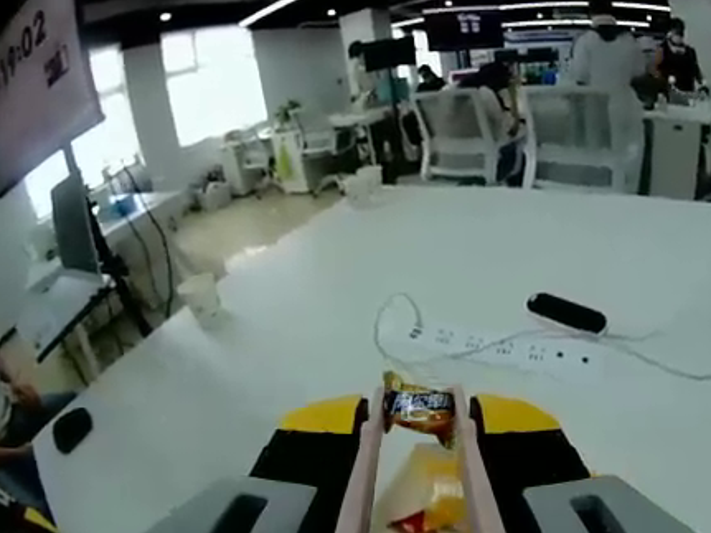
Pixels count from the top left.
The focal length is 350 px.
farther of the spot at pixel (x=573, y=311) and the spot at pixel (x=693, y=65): The spot at pixel (x=693, y=65)
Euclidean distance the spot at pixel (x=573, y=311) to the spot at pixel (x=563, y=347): 6 centimetres
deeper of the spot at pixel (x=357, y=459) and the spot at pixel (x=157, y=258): The spot at pixel (x=157, y=258)
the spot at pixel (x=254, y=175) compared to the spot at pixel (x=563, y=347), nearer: The spot at pixel (x=563, y=347)
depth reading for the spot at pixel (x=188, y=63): 401 centimetres
